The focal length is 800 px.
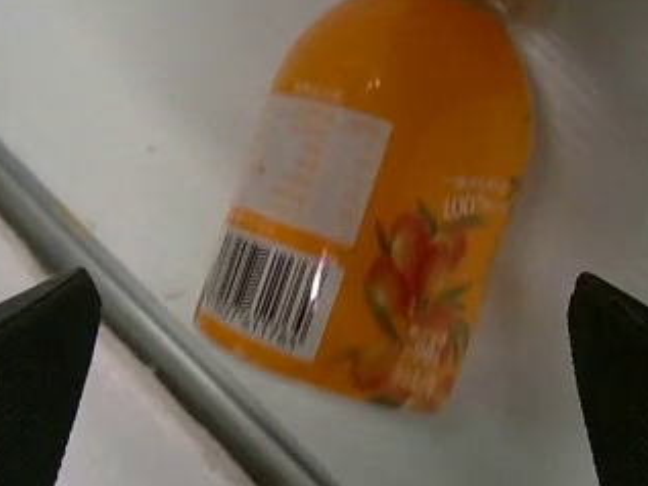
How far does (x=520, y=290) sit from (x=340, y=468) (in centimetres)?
7.9

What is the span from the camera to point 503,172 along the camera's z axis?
176mm

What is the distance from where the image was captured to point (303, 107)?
0.170 m

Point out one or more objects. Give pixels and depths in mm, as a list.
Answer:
- orange bottle (385, 192): 160 mm
- metal strip (15, 182): 271 mm

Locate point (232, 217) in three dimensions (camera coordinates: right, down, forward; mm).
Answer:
(-20, -6, 177)

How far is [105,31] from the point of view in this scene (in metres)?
0.250

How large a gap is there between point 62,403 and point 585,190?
0.139m

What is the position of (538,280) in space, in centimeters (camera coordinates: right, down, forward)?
(5.9, 1.0, 21.6)

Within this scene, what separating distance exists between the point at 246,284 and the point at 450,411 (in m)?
0.092

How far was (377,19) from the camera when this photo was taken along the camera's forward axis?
17.3 cm

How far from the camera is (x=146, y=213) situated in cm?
25.6

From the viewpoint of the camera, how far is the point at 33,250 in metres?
0.271

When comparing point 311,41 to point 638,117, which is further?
point 638,117

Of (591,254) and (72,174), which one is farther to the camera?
(72,174)

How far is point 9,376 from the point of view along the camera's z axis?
12.0 centimetres

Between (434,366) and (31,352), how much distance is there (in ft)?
0.269

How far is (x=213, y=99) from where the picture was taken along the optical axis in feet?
0.792

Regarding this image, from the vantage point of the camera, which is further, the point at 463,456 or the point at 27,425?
the point at 463,456
